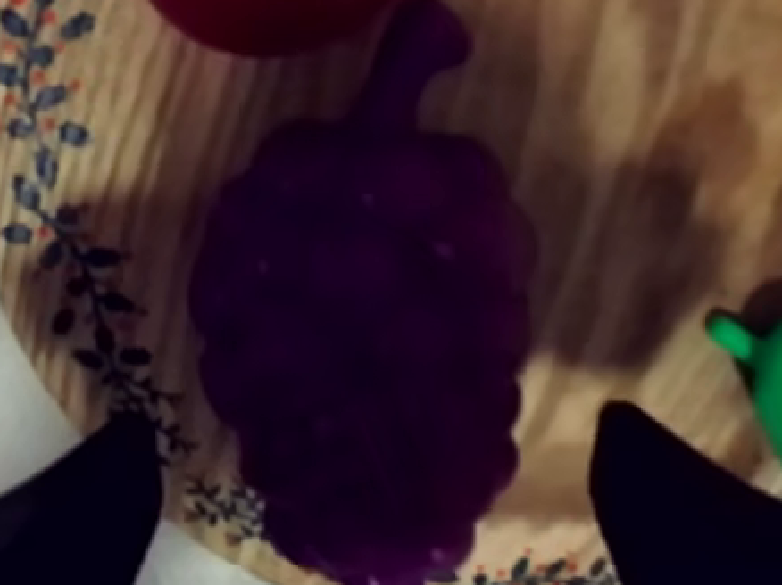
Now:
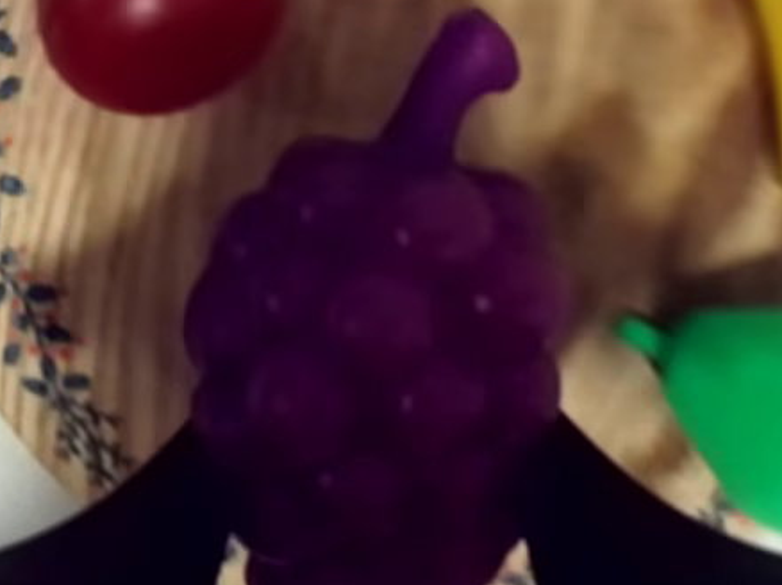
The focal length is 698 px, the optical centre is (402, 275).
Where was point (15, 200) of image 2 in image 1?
[78, 152]
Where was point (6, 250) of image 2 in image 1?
[64, 207]
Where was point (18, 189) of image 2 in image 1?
[83, 140]
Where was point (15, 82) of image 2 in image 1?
[87, 20]
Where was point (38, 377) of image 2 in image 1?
[92, 349]
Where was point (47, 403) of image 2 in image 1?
[99, 378]
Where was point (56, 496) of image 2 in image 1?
hidden
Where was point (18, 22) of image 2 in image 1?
out of view
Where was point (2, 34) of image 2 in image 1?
out of view
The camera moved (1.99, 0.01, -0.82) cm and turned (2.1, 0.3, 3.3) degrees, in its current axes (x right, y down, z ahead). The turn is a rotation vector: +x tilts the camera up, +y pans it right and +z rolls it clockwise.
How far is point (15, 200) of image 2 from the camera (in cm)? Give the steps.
Same point in image 1: (78, 152)
Lens distortion: too large to triangulate
Estimated depth: about 14.9 cm
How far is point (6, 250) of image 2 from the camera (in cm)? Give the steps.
Same point in image 1: (64, 207)
Lens distortion: too large to triangulate
Estimated depth: about 15.3 cm
